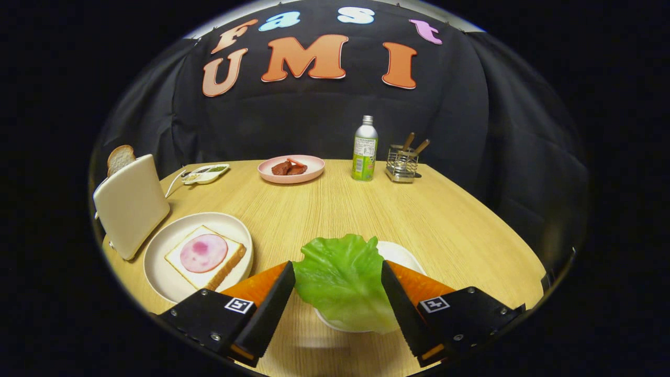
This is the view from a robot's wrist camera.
Input: Let me know how far beyond the bread at 205,257 the surface at 194,192 sits along the viewing direction. Give it in cm. Tell me briefly.
Output: Approximately 21.3 cm.
Input: Let me know how far beyond the leafy greens at 343,280 the surface at 274,264 sits along the viewing direction. Give it in cm. Tell me briefly.
Output: Approximately 4.4 cm.
Input: Let me know how far beyond the surface at 211,228 the surface at 344,148 sits along the viewing direction. Give it in cm. Tell me briefly.
Output: Approximately 50.6 cm.
